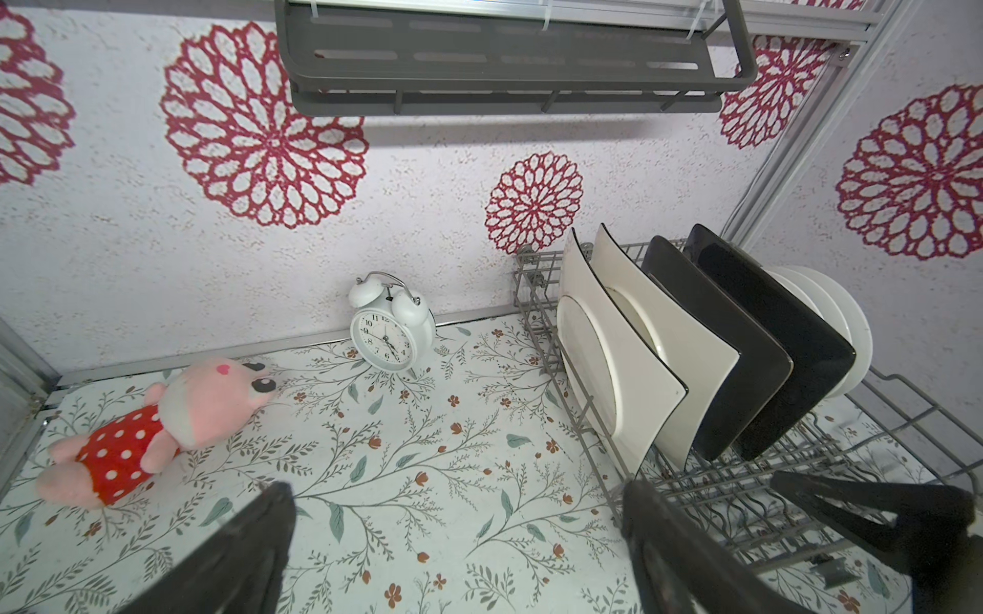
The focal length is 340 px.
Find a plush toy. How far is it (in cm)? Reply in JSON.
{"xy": [196, 410], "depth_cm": 37.2}
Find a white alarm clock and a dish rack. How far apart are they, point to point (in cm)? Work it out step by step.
White alarm clock: at (394, 327), depth ≈ 46.2 cm
Dish rack: at (766, 531), depth ≈ 39.0 cm
Difference in the image plane ≈ 48.8 cm
Depth difference = 46.2 − 39.0 = 7.2 cm
Distance = √(difference in the image plane² + depth difference²) = √(48.8² + 7.2²) = 49.3 cm
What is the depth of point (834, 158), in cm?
56.5
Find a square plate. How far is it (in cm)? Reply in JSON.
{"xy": [820, 352], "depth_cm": 31.1}
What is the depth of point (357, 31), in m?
0.318
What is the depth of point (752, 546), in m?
0.370
